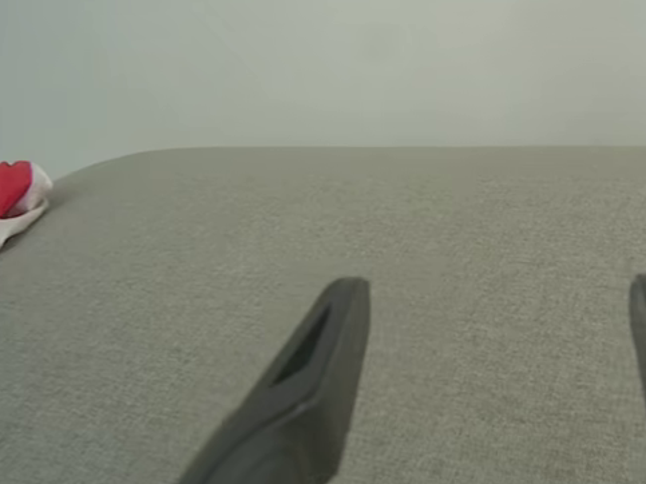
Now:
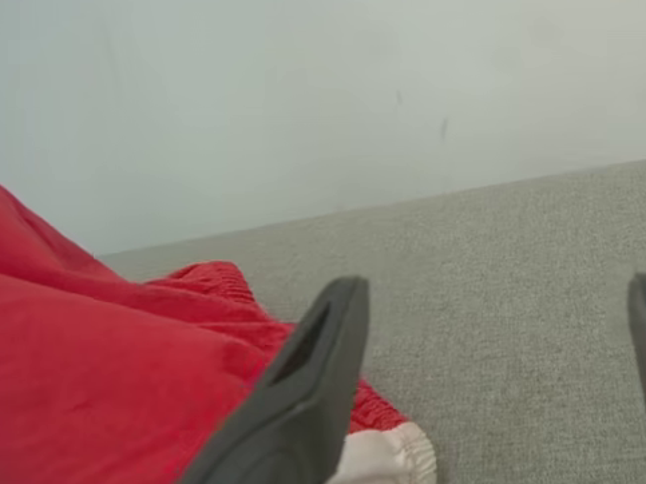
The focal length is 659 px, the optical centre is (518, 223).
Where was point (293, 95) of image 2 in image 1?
[601, 20]
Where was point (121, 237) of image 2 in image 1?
[402, 134]
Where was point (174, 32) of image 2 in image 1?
out of view
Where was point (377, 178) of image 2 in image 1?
out of view
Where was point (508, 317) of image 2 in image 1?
out of view
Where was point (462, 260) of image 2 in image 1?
out of view
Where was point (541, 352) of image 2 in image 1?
out of view
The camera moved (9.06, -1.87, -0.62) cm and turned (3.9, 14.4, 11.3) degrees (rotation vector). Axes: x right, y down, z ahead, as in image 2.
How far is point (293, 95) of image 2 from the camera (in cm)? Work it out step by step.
Same point in image 1: (601, 20)
Lens distortion: small
Corrected for the turn = (601, 20) rotated by (-3.9, -14.4, -11.3) degrees = (399, 71)
Shift in x = 399 - 293 = 106 px
Pixels from centre = 399 - 518 = -119 px
Depth = (focal length × move right - pixels from centre × move ahead) / shift = (659 × 9.06 - (-119) × (-0.62)) / 106 = (5970.54 - 73.78) / 106 = 5896.76 / 106 = 55.6 cm
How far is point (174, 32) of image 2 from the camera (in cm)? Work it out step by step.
Same point in image 1: out of view, so can't triangulate
Estimated depth ≈ 53.6 cm
